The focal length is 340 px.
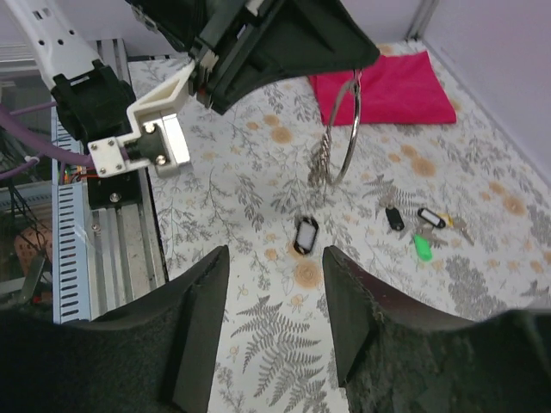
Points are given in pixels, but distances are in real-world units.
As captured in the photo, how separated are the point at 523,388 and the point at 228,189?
50.2 cm

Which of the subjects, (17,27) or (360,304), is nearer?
(360,304)

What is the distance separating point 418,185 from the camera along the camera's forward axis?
585 millimetres

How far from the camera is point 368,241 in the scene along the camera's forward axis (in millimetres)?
511

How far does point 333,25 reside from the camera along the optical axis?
22.1 cm

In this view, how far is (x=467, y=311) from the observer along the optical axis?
0.472 metres

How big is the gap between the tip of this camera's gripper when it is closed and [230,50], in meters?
0.130

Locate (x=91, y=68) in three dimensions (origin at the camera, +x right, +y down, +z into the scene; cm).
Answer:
(-22.1, -16.8, 39.5)

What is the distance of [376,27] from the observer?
85.2 cm

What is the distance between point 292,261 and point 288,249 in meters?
0.018

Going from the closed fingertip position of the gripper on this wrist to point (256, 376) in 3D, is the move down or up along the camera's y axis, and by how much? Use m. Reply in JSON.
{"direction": "down", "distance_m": 0.175}

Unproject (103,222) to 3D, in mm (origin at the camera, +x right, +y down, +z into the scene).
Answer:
(-242, 17, 464)

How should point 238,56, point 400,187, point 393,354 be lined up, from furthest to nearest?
1. point 400,187
2. point 238,56
3. point 393,354

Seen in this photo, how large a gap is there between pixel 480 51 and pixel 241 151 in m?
0.597

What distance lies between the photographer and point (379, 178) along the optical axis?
1.904ft

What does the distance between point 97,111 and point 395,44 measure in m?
0.717

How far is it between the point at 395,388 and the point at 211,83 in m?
0.179

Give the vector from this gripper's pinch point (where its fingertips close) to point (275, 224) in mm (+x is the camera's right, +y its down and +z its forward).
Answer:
(-4, 3, 352)

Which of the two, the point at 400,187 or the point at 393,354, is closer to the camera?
the point at 393,354

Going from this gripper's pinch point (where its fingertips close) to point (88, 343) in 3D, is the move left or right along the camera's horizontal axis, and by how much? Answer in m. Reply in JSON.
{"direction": "left", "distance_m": 0.025}

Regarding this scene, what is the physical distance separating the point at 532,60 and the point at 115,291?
0.830m

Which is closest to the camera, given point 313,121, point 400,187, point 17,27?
point 17,27

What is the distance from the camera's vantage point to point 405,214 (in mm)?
547

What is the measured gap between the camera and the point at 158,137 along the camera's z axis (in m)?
0.198

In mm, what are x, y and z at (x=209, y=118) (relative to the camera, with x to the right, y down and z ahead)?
(-122, -163, 597)

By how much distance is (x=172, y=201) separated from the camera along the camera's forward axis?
49.7 centimetres

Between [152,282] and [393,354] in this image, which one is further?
[152,282]
